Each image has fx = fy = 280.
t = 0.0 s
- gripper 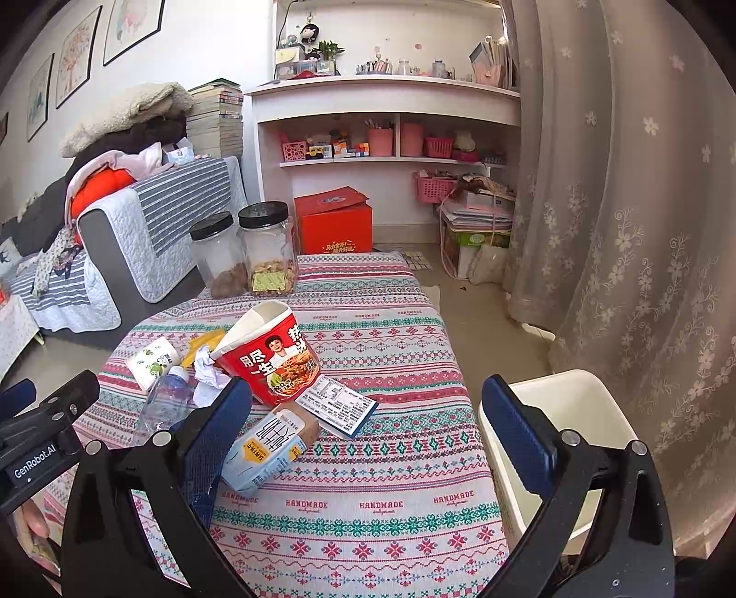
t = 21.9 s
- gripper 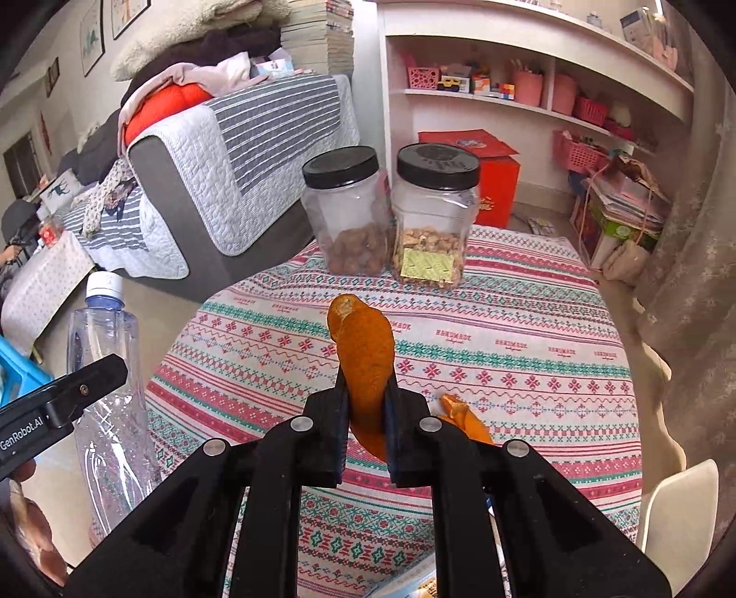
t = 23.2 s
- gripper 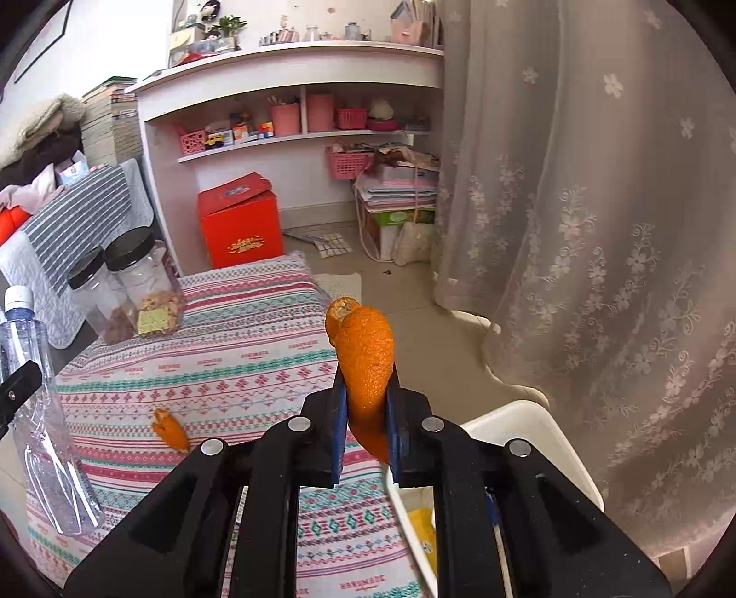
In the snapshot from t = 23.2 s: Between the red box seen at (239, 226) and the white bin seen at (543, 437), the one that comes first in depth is the white bin.
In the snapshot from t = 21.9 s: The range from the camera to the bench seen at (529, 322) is 0.31 meters.
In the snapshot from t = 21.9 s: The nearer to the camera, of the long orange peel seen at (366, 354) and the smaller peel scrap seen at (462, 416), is the long orange peel.
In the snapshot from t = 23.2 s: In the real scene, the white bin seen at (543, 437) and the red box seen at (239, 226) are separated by 0.91 meters, point to point.
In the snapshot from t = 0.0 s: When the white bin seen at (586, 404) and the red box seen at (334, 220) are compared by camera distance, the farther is the red box.
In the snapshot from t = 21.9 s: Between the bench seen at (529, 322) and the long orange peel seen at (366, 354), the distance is 0.29 meters.
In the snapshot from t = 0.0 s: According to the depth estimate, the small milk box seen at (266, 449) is 0.24 meters from the camera.
